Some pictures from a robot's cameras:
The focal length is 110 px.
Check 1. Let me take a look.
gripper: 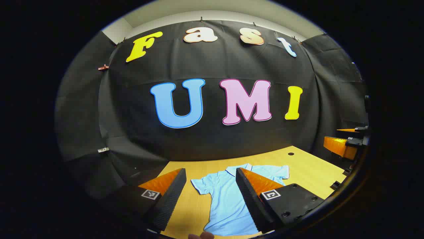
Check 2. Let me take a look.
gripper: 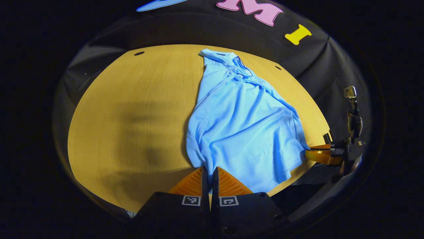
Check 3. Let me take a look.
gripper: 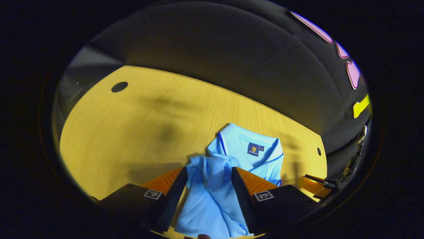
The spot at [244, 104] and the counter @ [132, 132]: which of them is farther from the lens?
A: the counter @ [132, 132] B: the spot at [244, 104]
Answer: B: the spot at [244, 104]
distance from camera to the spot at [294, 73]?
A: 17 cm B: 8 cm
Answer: A: 17 cm
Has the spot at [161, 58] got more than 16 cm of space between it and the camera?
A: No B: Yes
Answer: B: Yes
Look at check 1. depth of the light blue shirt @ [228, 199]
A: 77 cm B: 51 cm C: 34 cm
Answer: C: 34 cm
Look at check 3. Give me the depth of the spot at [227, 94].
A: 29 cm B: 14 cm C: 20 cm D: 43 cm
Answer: A: 29 cm
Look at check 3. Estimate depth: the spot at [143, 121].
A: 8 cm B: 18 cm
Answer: B: 18 cm
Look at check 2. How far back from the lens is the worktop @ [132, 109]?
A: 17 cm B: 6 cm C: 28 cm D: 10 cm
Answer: A: 17 cm
